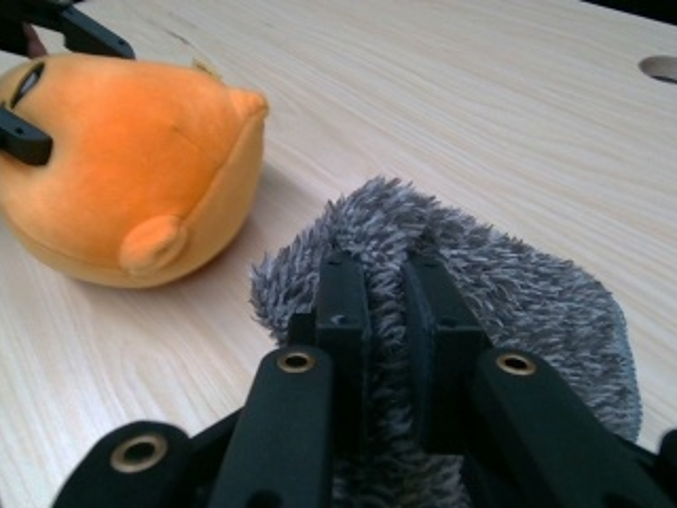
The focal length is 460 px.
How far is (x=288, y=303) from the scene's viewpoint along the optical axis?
0.11m

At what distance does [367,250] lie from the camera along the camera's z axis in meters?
0.11

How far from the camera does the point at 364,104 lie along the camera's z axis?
0.36 metres

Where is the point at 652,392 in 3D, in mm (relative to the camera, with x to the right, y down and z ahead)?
(134, 59, 197)

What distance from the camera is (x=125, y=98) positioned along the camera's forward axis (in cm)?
20.0

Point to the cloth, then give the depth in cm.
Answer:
(540, 286), 11.7 cm

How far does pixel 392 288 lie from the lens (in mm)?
100

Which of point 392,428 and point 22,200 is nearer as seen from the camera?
point 392,428

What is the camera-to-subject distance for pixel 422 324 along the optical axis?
0.08 metres

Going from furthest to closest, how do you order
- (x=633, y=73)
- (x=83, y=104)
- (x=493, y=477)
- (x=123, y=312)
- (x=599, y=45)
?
(x=599, y=45) → (x=633, y=73) → (x=123, y=312) → (x=83, y=104) → (x=493, y=477)

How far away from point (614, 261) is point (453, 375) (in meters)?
0.22

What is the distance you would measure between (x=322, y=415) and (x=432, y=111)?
328mm

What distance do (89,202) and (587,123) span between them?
12.75 inches

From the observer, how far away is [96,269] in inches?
8.28

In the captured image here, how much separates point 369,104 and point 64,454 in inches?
11.69

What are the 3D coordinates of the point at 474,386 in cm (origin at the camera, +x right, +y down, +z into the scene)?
(2.0, 1.9, 6.7)

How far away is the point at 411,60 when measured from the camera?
406 millimetres

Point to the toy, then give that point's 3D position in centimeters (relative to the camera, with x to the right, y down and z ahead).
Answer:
(125, 159), at (-9.3, -4.1, 19.8)
